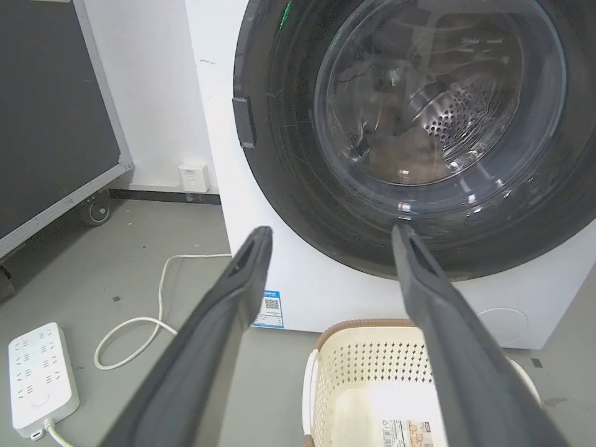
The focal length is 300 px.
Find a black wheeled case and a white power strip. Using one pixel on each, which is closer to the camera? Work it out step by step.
Black wheeled case: pixel (15, 123), depth ≈ 68.9 cm
White power strip: pixel (40, 373), depth ≈ 55.0 cm
Comparison: 55.0 < 68.9
Closer to the camera: white power strip
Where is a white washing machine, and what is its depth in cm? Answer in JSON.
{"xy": [313, 292], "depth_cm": 56.9}
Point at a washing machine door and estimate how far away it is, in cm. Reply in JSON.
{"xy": [437, 112], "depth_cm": 41.7}
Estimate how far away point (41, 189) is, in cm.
77.0
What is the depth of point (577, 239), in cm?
45.2
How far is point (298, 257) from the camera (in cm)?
52.8
